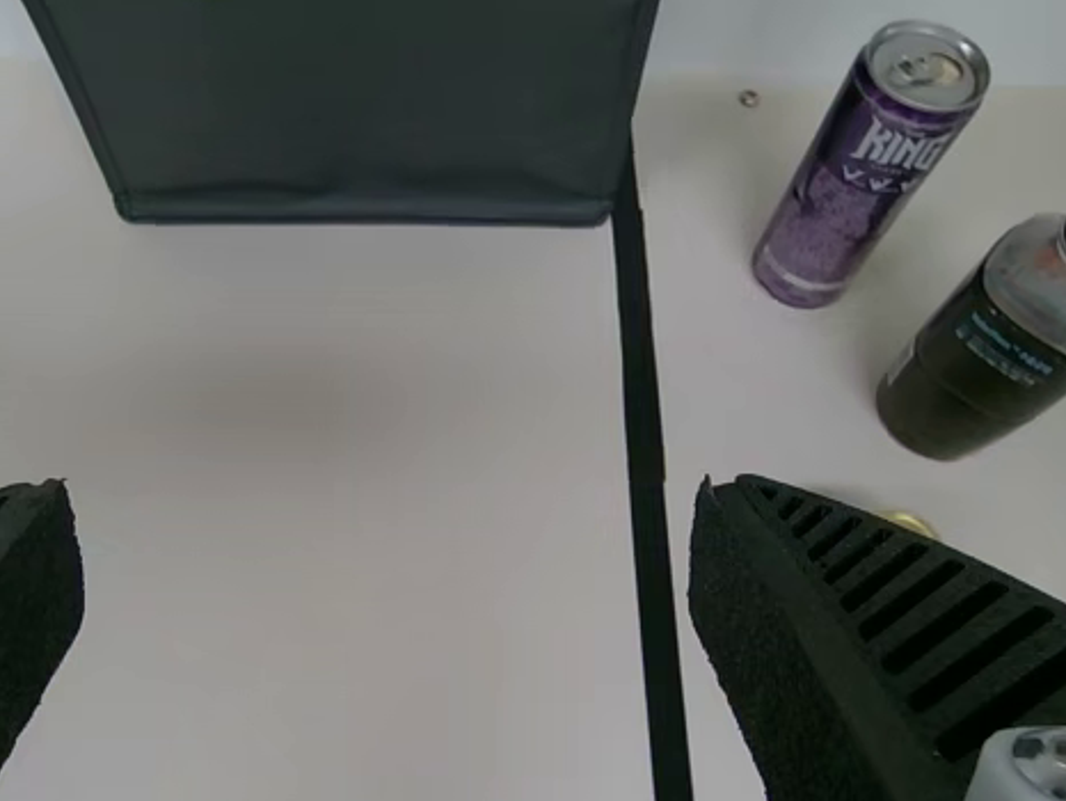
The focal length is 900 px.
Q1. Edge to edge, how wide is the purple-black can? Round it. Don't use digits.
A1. Five centimetres.

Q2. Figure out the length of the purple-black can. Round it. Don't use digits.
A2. Sixteen centimetres.

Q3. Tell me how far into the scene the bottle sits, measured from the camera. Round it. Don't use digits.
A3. Thirty-seven centimetres.

